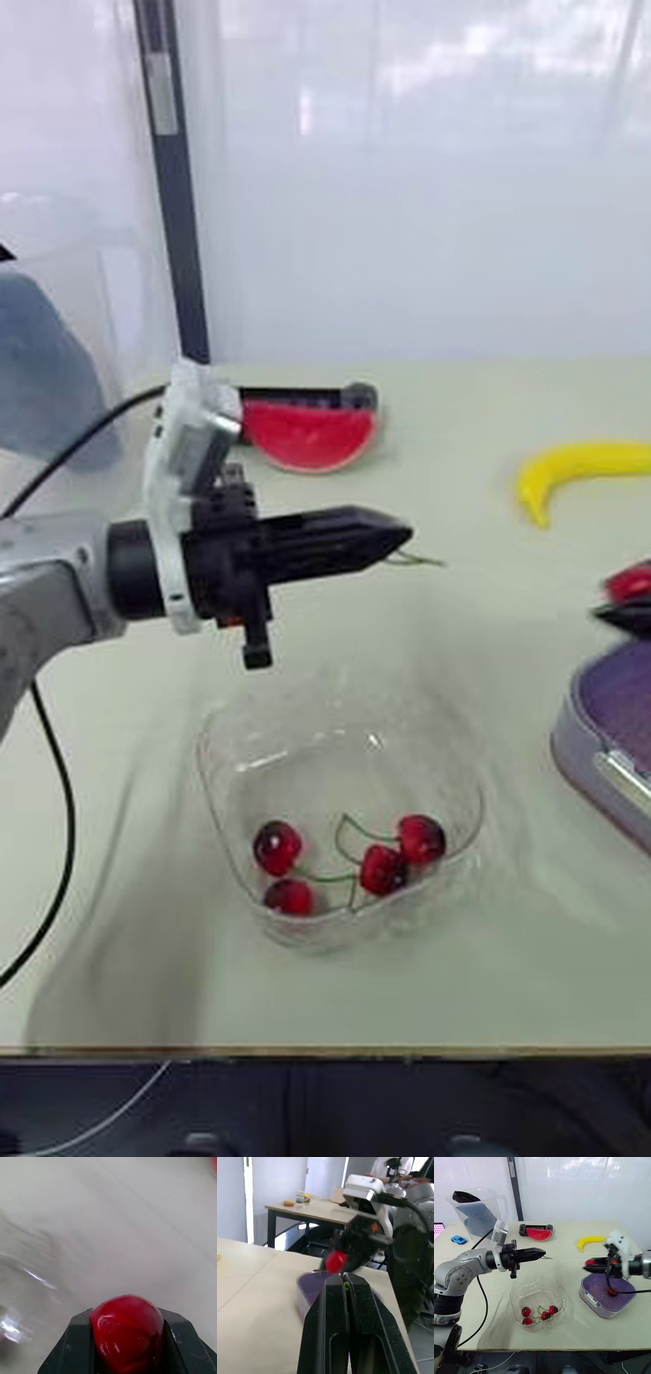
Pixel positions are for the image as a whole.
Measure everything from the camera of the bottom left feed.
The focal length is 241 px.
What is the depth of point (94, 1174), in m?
0.407
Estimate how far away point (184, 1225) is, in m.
0.347
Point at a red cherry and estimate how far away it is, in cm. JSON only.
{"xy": [126, 1338], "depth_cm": 6.9}
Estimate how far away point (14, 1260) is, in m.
0.309
